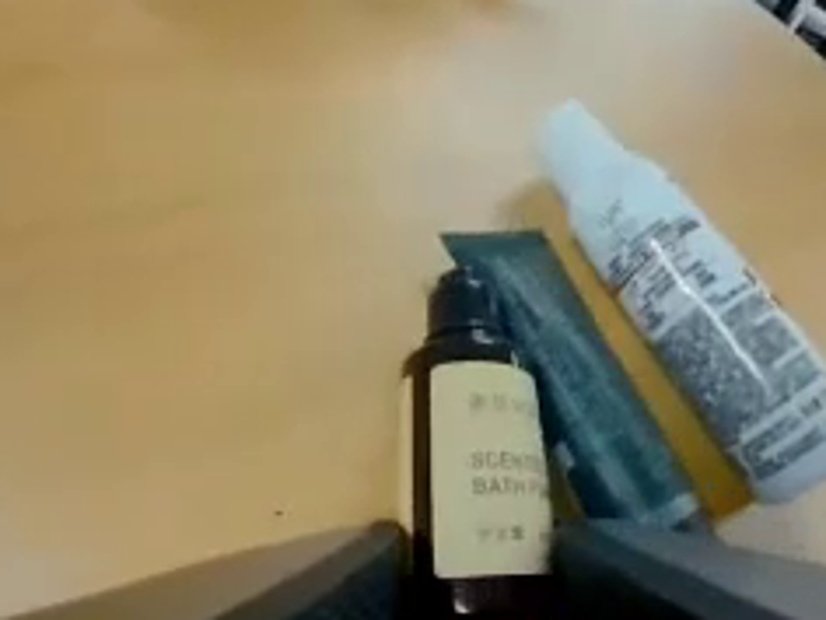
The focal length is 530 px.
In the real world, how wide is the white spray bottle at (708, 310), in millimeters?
Maybe 38 mm.
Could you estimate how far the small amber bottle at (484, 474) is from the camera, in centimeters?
Estimated at 10.0 cm.
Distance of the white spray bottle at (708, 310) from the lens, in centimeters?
About 14.0 cm from the camera.
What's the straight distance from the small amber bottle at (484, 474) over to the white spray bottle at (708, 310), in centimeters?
~8.0 cm
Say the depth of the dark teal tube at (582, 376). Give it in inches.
5.2 in, roughly.
